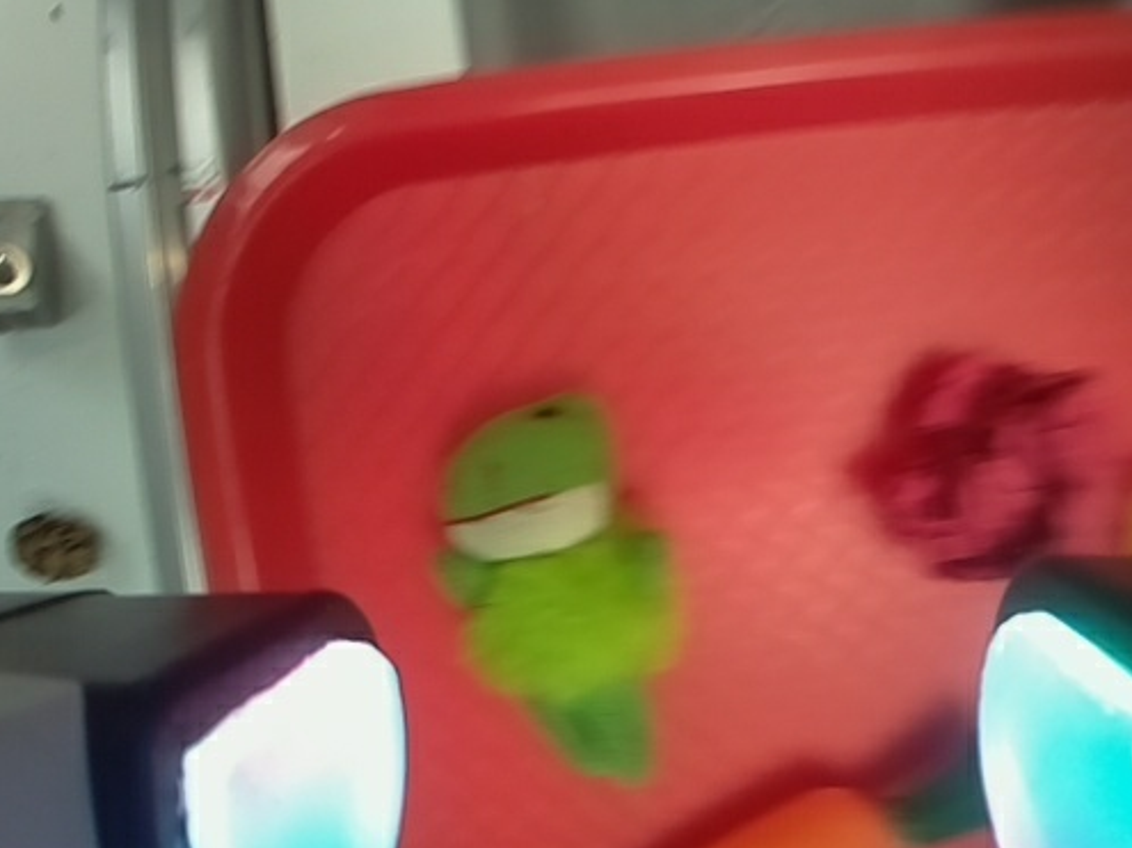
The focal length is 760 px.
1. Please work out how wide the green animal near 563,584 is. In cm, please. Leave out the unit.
4.2
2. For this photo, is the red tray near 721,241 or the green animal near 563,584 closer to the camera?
green animal
